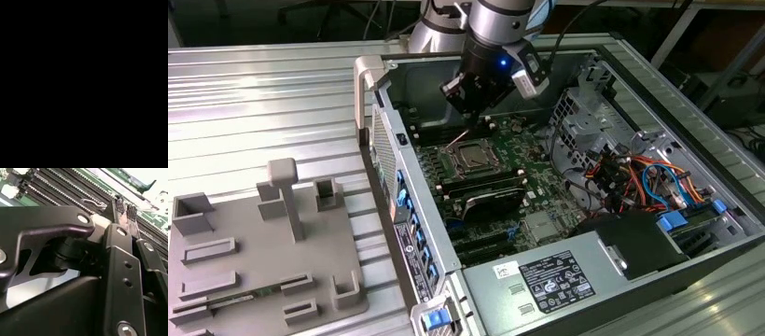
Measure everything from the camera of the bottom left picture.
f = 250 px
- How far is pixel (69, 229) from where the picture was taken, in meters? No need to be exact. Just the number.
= 0.11
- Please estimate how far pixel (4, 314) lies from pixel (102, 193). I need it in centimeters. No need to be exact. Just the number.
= 14
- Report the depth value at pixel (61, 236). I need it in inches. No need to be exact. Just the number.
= 4
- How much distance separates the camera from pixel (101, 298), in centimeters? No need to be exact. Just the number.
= 8
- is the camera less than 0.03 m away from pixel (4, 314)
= No.
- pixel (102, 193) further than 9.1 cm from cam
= Yes.
